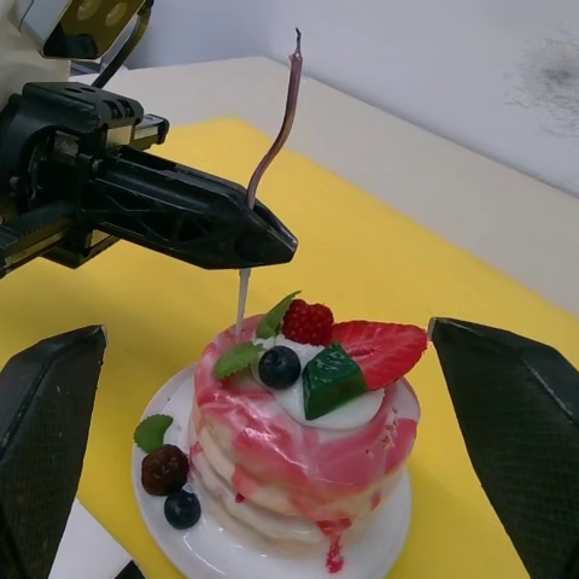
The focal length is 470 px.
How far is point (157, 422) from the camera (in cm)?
21.0
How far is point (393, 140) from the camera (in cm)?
59.0
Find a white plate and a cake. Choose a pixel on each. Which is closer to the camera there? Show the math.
White plate: at (204, 551), depth ≈ 17.3 cm
Cake: at (306, 410), depth ≈ 15.0 cm
Comparison: 15.0 < 17.3
Closer to the camera: cake
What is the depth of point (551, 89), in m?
0.524
